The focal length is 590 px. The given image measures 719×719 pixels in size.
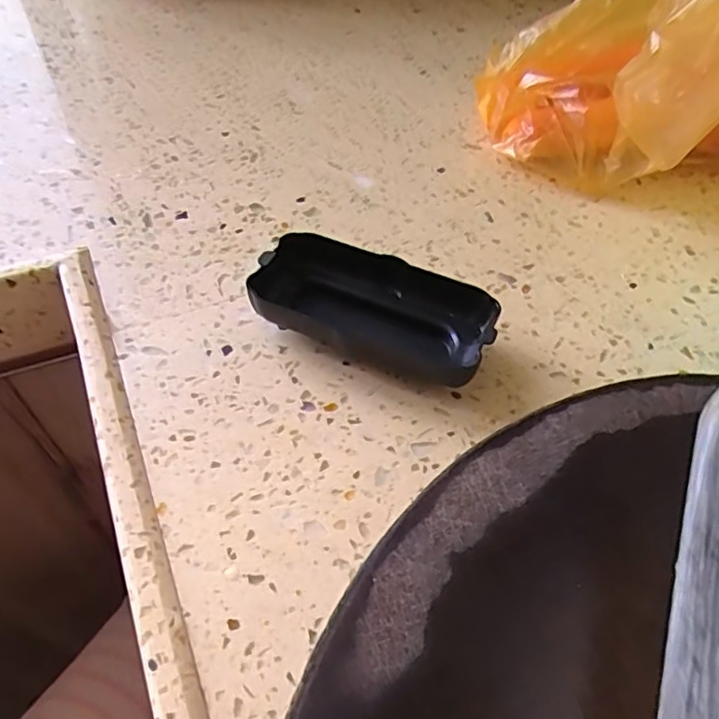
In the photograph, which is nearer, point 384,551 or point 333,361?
point 384,551

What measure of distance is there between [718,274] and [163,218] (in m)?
0.314

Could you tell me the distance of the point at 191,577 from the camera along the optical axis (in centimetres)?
21.4

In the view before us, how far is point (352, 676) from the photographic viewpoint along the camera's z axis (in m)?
0.155

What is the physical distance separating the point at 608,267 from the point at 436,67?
0.239m

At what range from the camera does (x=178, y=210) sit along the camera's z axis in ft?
1.121

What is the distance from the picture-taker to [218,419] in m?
0.255

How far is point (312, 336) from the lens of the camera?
0.920 feet

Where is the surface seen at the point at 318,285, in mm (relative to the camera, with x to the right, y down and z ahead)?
(-20, -37, 293)

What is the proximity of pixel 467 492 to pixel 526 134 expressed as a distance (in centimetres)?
25.7

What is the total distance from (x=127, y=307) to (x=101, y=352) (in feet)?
0.108

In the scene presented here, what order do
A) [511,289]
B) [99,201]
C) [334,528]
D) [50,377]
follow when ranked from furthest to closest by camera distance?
[50,377]
[99,201]
[511,289]
[334,528]

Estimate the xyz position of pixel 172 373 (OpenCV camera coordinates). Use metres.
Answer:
(-0.085, 0.006, 0.268)

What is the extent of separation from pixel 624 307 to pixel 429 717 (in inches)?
9.10

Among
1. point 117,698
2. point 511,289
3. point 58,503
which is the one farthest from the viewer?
point 58,503

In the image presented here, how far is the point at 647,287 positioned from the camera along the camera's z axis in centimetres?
31.6

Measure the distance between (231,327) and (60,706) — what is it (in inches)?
13.95

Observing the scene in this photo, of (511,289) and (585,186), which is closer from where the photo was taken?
(511,289)

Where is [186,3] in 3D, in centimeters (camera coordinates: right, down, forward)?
(-15.3, -31.5, 51.9)

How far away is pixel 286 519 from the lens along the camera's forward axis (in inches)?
8.99

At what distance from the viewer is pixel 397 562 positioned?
0.174 meters

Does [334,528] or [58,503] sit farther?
[58,503]

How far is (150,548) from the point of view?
0.215 m
